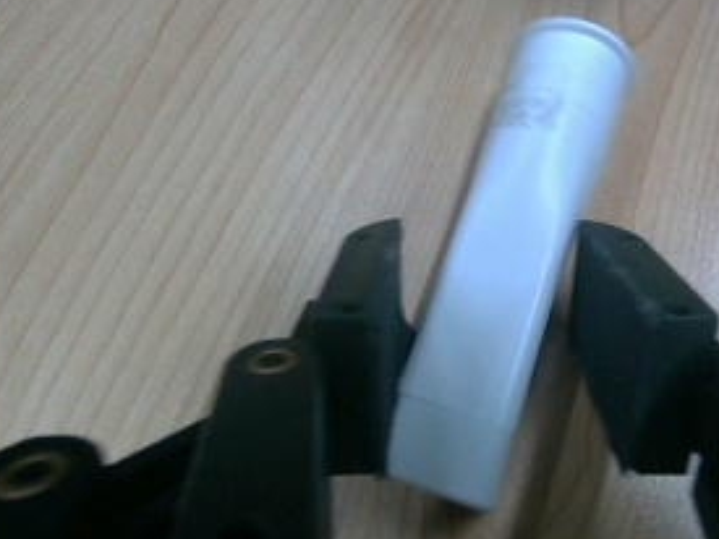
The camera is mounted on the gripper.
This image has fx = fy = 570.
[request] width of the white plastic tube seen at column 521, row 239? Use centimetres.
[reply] 1.9 cm
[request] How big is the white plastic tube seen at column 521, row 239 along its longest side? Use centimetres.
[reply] 9.1 cm
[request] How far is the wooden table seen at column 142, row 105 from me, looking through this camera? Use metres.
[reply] 0.149 m
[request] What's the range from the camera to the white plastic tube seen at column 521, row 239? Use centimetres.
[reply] 9.2 cm
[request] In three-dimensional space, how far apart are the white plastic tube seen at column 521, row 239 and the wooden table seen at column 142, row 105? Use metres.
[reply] 0.114 m
